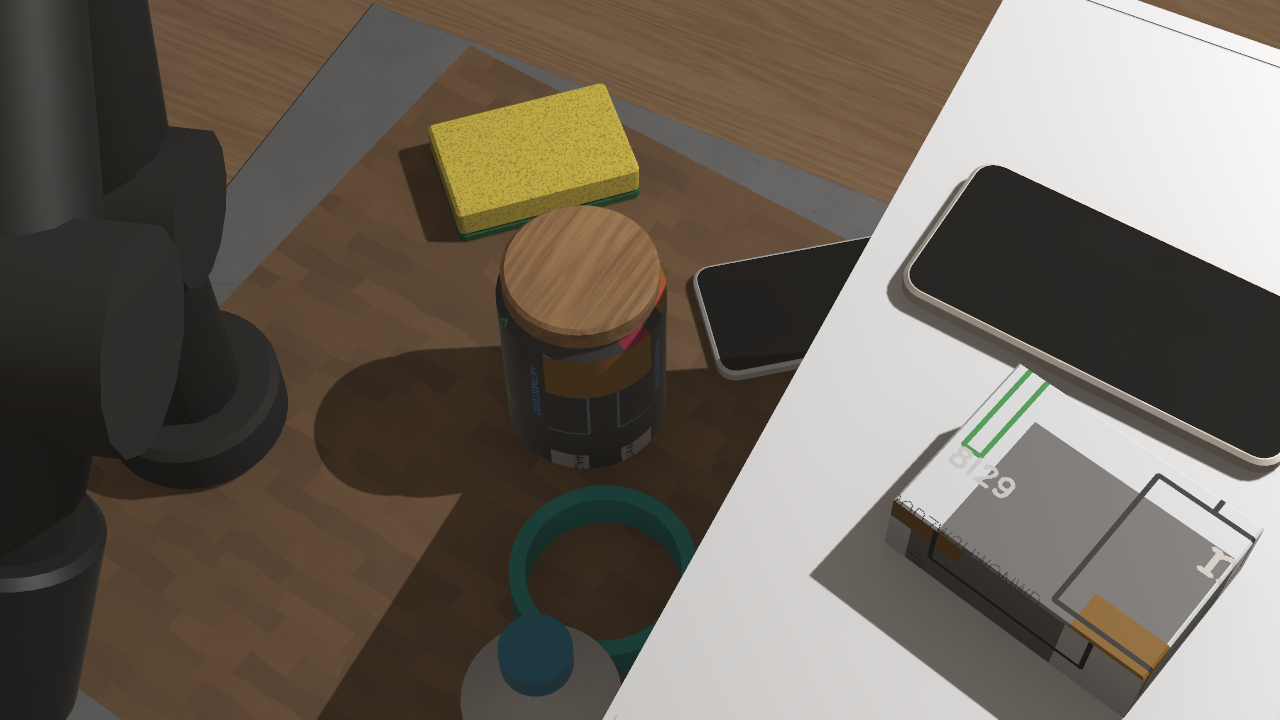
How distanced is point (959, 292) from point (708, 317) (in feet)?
1.15

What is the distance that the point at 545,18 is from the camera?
2.24 m

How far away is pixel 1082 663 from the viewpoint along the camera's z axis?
0.59m

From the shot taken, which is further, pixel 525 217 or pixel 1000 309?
pixel 525 217

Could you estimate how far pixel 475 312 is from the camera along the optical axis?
102.8cm

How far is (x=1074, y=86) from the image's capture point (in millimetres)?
737

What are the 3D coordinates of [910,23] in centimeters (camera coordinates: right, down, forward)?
(31.8, -39.6, 223.0)

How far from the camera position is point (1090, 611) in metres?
0.58

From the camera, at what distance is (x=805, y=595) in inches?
24.35

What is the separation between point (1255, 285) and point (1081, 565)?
5.84 inches

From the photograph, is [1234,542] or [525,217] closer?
[1234,542]

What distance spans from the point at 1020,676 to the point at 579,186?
1.666 ft

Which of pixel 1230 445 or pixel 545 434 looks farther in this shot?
pixel 545 434

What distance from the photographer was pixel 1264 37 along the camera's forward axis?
2.21 m

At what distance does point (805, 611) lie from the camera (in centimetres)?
61.5

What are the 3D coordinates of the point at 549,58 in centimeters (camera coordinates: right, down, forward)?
(-10.5, -35.1, 220.3)

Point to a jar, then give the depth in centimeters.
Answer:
[583,335], 87.1 centimeters

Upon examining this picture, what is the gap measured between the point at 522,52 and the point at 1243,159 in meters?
1.56

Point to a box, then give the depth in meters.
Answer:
[1071, 537], 0.595 meters
